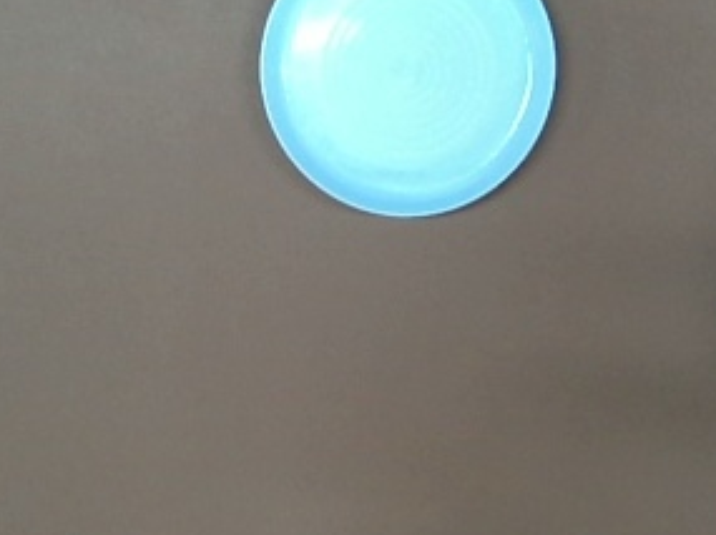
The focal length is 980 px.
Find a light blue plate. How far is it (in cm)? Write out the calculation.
Location: (405, 69)
Endpoints: (262, 66), (553, 66)
Size in pixels = 553 - 262 = 291 px
True size ≈ 18.4 cm
Distance from the camera = focal length * true size / size in pixels = 980 * 18.4 / 291 = 62.0 cm
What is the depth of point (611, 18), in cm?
61.7
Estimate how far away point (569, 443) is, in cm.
65.9
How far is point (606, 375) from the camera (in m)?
0.651
